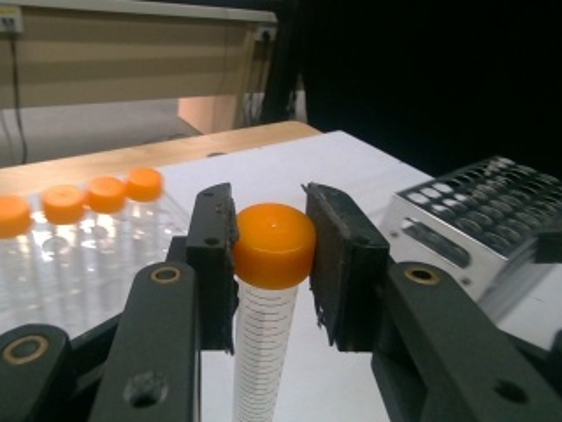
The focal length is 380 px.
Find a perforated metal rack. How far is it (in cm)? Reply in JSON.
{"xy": [464, 220], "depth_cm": 32.6}
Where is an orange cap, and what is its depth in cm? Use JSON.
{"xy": [274, 247], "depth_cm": 9.7}
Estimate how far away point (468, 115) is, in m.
1.020
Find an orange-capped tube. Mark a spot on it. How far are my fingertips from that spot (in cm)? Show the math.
Where the fingertips would meet: pixel (263, 217), depth ~ 11.2 cm
Orange-capped tube: pixel (64, 197), depth ~ 18.8 cm
Ahead = object depth - fingertip depth = 18.8 - 11.2 = 7.6 cm
Right of the fingertips ~ -9.2 cm
Down from the fingertips ~ -0.9 cm
Straight-line distance = sqrt(ahead**2 + right**2 + down**2) = sqrt(7.6**2 + (-9.2)**2 + (-0.9)**2) = 12.0 cm
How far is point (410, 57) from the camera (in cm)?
113.0
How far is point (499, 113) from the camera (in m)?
0.954
